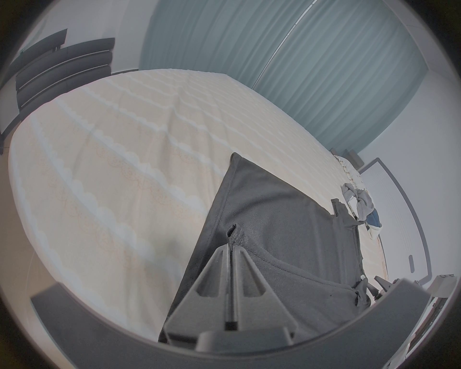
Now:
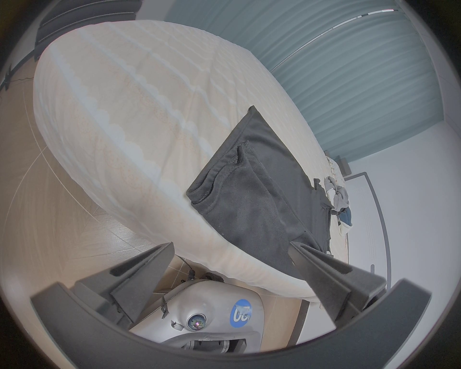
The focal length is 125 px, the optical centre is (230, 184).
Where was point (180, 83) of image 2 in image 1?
[124, 170]
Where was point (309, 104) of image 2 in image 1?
[301, 107]
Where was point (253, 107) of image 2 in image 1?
[234, 154]
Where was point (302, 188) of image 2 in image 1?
[321, 226]
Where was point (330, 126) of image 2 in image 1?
[328, 122]
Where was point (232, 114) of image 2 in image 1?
[206, 183]
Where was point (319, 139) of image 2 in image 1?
[322, 140]
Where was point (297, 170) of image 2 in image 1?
[311, 207]
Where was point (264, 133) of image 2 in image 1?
[257, 187]
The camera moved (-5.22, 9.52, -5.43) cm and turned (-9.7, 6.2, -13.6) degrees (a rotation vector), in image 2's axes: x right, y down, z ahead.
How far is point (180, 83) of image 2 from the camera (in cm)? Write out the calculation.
Same point in image 1: (124, 170)
Lens distortion: too large to triangulate
Estimated depth ≈ 15.9 cm
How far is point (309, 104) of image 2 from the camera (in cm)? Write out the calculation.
Same point in image 1: (301, 107)
Lens distortion: too large to triangulate
Estimated depth ≈ 119.7 cm
